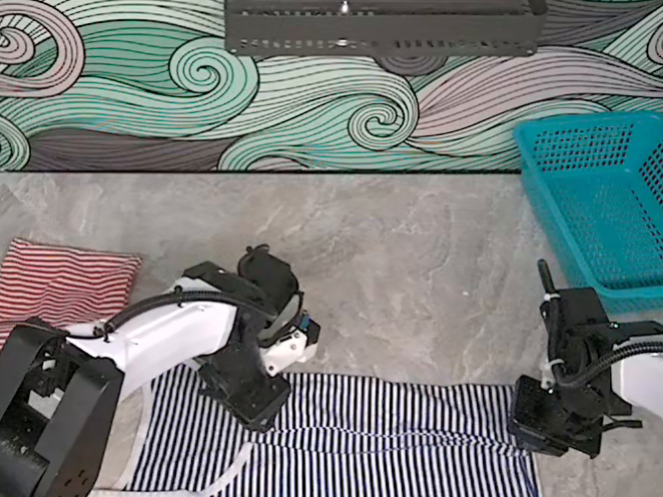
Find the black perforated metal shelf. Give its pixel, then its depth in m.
(284, 8), 0.970 m
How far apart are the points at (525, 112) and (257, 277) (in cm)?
63.9
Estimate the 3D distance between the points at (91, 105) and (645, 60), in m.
0.87
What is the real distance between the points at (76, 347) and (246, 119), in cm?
70.7
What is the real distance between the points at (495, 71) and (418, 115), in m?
0.14
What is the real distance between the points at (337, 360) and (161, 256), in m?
0.32
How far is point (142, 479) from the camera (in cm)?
89.9
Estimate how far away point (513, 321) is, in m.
1.05
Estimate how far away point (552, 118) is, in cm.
117.9
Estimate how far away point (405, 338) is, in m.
1.03
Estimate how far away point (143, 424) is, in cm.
94.3
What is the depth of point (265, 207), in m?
1.20
